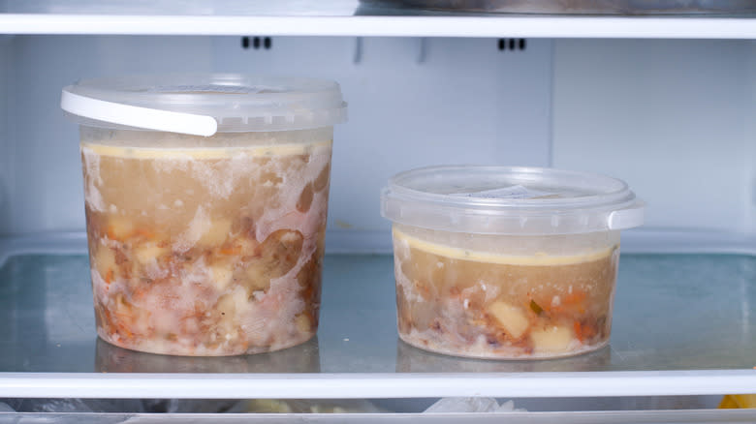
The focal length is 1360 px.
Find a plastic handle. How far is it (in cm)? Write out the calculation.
Pixel: (138, 115)
Edges: (60, 102), (217, 129)
Size in pixels = √((217 - 60)² + (129 - 102)²) = 159 px
True size ≈ 7.8 cm
Distance from the camera = focal length · true size / size in pixels = 1360 · 7.8 / 159 = 66.7 cm
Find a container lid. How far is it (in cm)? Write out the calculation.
Pixel: (205, 103)
Edges: (60, 103), (345, 105)
Size in pixels = √((345 - 60)² + (105 - 103)²) = 285 px
True size ≈ 14.6 cm
Distance from the camera = focal length · true size / size in pixels = 1360 · 14.6 / 285 = 69.7 cm
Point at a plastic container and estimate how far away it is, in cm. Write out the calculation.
Pixel: (206, 208)
Edges: (201, 76), (210, 355)
Size in pixels = √((210 - 201)² + (355 - 76)²) = 279 px
True size ≈ 14.4 cm
Distance from the camera = focal length · true size / size in pixels = 1360 · 14.4 / 279 = 70.2 cm
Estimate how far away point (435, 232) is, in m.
0.71
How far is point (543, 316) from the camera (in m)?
0.70
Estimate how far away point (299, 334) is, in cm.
74.2
